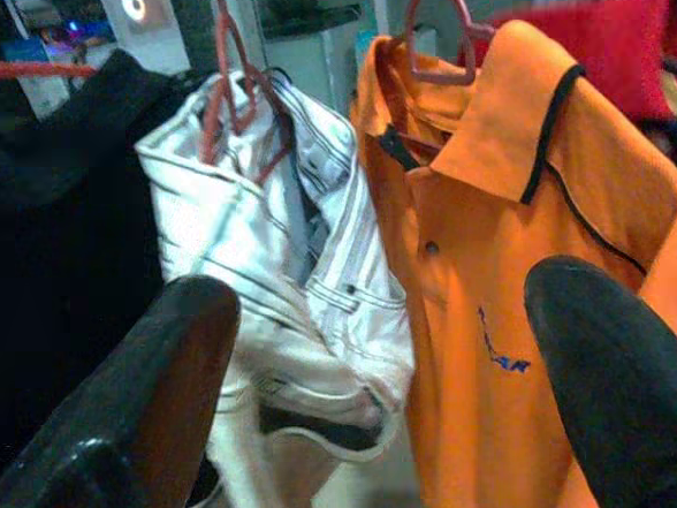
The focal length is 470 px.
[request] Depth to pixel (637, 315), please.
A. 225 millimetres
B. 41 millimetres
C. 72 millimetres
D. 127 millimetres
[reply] C
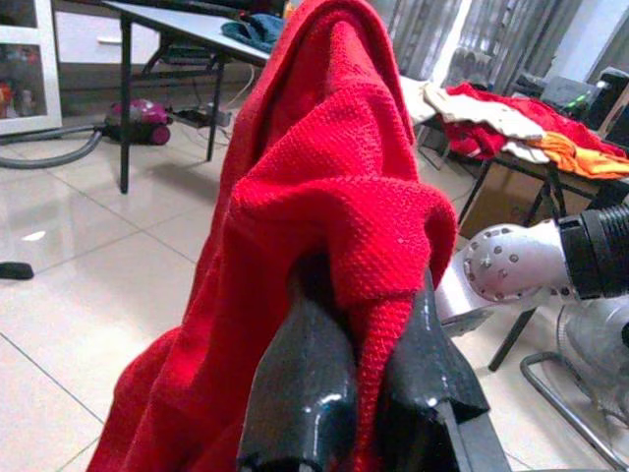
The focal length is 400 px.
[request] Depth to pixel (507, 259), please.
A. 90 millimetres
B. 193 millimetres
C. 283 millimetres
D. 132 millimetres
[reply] C
